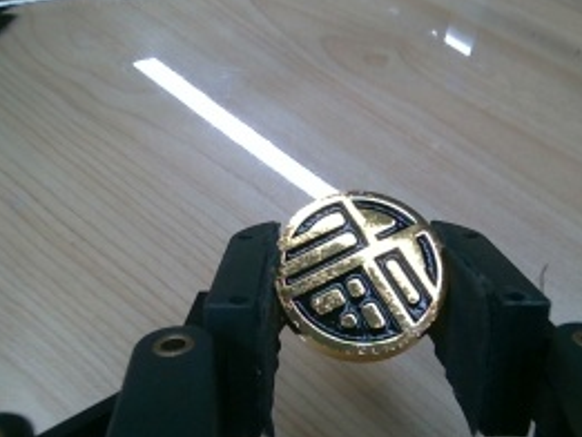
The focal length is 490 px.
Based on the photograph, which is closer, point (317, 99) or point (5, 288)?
point (5, 288)

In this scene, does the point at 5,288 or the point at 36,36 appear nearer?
the point at 5,288

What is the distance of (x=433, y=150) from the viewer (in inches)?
6.44

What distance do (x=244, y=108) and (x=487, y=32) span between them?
0.329 feet

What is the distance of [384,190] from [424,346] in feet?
0.169

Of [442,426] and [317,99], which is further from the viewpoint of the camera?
[317,99]

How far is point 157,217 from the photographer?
0.158 meters

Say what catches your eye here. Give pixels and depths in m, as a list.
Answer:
- disc (360,273): 0.088 m

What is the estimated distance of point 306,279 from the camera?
0.292 feet

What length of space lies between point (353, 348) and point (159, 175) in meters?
0.107

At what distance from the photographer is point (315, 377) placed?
5.19 inches

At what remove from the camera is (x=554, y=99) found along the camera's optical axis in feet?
0.562

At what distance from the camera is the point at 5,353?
0.141 meters

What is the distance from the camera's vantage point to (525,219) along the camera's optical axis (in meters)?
0.150

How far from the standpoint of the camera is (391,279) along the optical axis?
8.7 centimetres

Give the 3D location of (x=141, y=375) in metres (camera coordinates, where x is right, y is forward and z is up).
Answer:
(-0.019, 0.062, -0.020)

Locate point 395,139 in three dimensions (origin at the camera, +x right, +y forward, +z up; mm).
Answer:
(36, 167, 27)

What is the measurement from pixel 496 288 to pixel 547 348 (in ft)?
0.036
